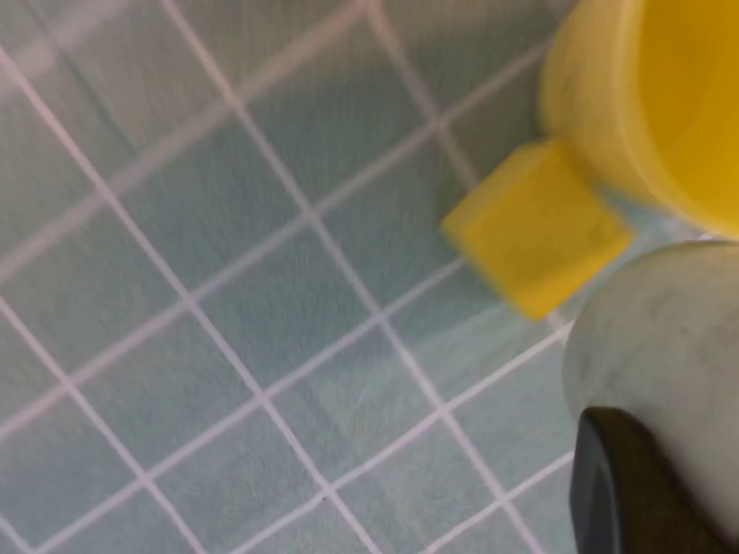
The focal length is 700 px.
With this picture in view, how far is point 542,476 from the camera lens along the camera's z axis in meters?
0.261

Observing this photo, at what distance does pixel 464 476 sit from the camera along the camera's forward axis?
259mm

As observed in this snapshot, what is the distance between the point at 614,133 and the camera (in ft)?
0.513

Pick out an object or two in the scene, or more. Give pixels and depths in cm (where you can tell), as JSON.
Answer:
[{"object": "green cup", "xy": [659, 342]}, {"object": "yellow cup", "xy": [664, 98], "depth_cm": 22.9}]

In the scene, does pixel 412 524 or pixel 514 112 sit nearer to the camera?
pixel 514 112

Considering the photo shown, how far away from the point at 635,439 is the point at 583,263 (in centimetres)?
11.2

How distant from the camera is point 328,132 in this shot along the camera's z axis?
0.774 feet

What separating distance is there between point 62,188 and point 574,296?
0.586 feet

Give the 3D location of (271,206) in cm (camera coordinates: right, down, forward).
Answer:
(-3.4, -2.7, 23.9)

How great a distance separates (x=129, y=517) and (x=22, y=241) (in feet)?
0.340

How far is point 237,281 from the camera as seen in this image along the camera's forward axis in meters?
0.243

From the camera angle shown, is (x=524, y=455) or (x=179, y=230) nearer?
(x=179, y=230)

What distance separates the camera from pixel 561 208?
203mm

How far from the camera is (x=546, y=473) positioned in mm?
261

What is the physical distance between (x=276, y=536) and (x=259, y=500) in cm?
1.5

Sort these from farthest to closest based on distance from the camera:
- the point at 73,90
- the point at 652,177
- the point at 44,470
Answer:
the point at 44,470
the point at 73,90
the point at 652,177

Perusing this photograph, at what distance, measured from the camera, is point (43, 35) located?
22.5 centimetres

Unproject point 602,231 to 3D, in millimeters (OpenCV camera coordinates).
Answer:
(67, -16, 204)
